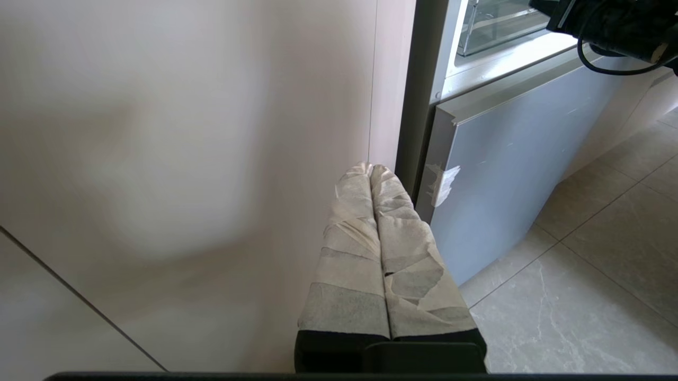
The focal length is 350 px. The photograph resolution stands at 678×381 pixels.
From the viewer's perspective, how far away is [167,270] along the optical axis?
48.6 cm

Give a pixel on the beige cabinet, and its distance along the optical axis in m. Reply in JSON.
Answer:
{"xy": [186, 158], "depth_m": 0.399}

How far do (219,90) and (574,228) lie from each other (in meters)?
1.47

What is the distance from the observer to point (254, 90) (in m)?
0.40

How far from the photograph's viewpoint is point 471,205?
2.524 feet

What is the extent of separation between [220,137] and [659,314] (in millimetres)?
1483

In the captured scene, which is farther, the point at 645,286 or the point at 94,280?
the point at 645,286

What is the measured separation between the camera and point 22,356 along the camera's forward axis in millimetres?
437

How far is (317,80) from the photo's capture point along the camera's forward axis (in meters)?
0.44

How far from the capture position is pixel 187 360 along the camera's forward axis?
2.153 feet

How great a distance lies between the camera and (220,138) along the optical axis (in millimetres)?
409

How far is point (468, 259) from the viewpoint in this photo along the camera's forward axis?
102.2 cm

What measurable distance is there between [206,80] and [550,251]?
4.461 feet

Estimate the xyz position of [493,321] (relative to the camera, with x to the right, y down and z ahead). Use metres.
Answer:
(0.500, 0.418, 1.131)

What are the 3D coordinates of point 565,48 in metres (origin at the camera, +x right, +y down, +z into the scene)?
(0.464, -0.297, 0.713)

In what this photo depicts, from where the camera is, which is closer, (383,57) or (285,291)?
(383,57)

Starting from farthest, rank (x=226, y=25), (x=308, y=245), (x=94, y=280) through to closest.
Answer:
(x=308, y=245), (x=94, y=280), (x=226, y=25)

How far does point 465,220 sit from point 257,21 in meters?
0.63
